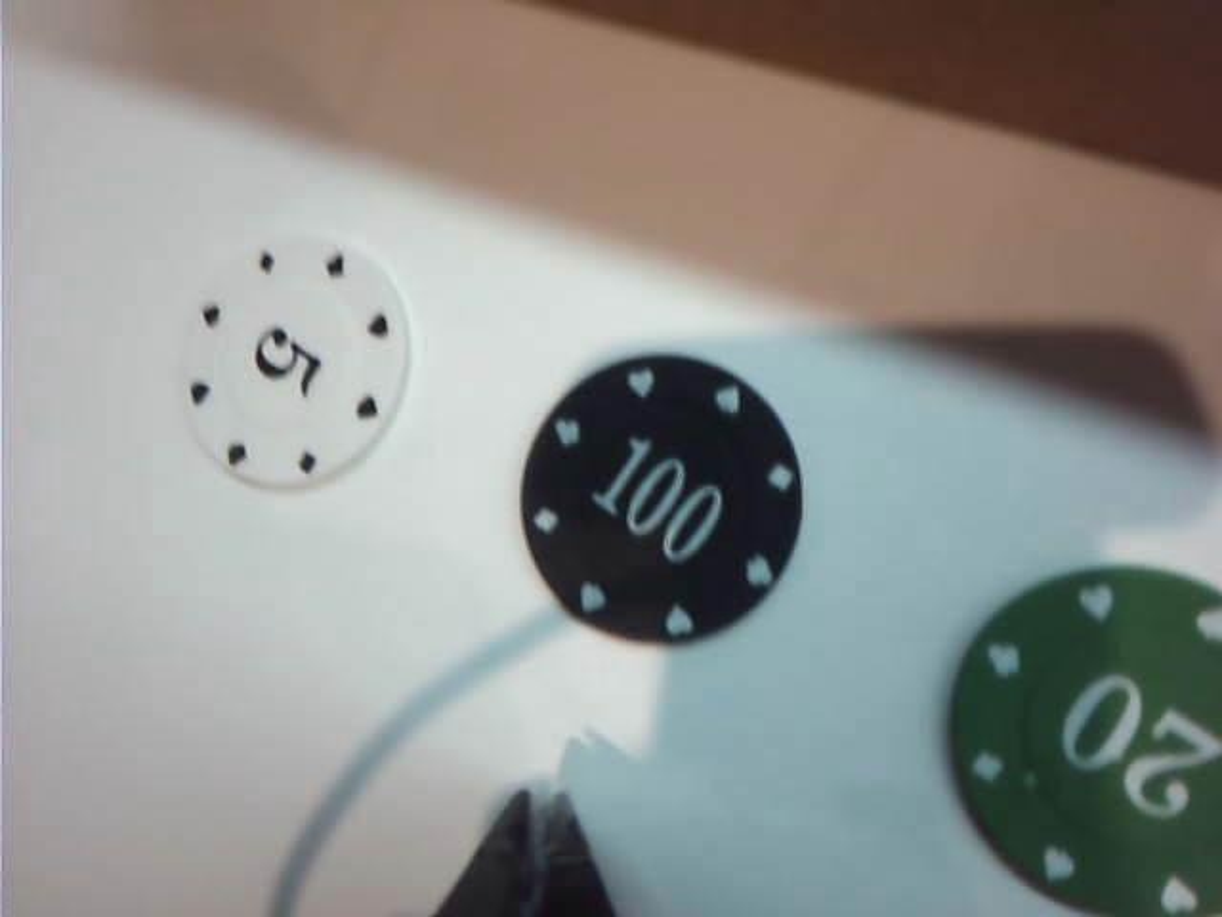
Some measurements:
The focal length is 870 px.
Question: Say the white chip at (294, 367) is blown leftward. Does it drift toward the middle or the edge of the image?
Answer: the edge

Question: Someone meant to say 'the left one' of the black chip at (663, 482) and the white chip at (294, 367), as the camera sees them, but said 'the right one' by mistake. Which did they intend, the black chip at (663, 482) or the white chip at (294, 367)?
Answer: the white chip

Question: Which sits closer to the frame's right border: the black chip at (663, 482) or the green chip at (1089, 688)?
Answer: the green chip

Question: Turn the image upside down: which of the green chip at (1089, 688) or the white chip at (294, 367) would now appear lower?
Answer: the white chip

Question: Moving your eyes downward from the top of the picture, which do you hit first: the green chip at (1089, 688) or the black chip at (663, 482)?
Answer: the black chip

